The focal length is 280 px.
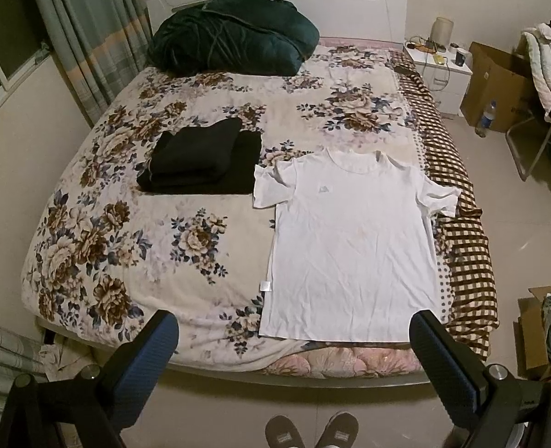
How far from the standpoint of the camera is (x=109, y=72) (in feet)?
4.423

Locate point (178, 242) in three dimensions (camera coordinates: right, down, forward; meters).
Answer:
(-0.294, 0.055, 0.811)

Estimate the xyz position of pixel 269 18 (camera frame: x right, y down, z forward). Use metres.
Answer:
(-0.043, -1.085, 1.186)

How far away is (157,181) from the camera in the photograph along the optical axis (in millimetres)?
867

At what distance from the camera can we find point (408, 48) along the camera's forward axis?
139.4 cm

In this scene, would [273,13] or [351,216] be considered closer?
[351,216]

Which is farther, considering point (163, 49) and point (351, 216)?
point (163, 49)

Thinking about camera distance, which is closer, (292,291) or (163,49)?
(292,291)

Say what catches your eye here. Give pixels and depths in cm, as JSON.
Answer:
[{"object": "white T-shirt", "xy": [352, 239], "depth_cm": 75.0}, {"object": "floral bed", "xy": [116, 248], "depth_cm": 82.4}, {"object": "dark green quilt", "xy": [231, 32], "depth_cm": 116.5}]

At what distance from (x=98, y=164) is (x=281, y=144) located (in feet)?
2.628

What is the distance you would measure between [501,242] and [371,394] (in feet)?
3.449

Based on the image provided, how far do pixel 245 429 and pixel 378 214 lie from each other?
93.9 centimetres

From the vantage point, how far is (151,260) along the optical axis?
794 millimetres

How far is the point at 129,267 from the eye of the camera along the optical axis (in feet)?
2.601

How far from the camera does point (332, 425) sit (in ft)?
2.788

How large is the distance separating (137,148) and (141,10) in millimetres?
1322

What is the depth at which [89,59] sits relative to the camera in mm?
1148

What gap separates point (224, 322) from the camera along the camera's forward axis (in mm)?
696
